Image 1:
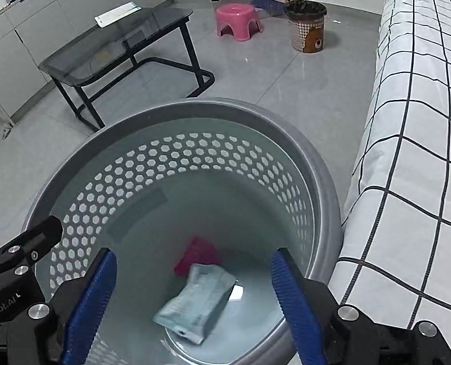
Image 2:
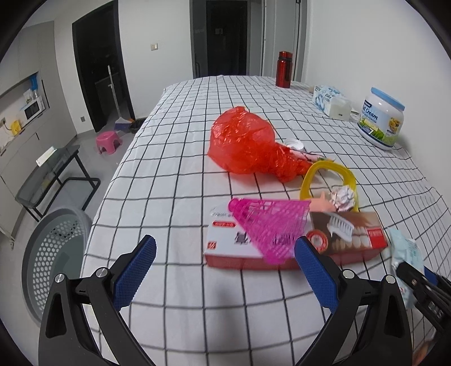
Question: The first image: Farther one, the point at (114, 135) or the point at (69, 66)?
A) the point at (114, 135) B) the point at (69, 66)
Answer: B

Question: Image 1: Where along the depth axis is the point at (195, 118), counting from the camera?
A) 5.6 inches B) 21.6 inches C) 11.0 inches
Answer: C

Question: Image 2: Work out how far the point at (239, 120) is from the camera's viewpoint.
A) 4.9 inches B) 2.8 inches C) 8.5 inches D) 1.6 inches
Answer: C

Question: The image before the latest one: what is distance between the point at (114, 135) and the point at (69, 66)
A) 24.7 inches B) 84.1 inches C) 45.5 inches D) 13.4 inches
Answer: C

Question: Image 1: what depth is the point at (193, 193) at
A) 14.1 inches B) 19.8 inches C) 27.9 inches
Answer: A

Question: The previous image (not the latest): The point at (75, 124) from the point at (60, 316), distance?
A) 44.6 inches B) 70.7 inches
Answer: B

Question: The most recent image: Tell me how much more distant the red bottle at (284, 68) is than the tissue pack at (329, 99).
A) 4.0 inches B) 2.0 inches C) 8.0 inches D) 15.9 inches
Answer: C

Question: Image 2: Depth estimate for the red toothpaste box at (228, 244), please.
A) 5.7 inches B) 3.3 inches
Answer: A

